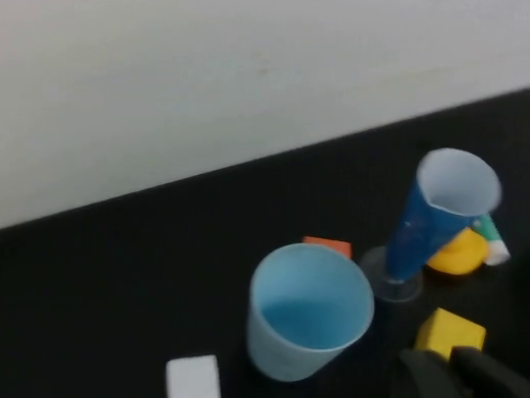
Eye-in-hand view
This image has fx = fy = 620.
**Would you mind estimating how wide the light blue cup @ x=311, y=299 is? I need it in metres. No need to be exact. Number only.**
0.08

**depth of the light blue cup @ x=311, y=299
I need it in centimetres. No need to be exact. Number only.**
47

